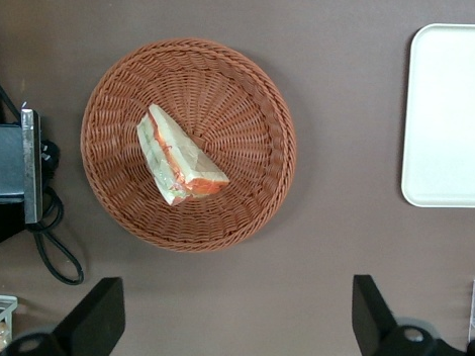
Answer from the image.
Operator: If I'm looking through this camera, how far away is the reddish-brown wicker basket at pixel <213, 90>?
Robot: ~55.2 centimeters.
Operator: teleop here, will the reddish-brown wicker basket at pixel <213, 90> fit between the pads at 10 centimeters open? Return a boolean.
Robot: False
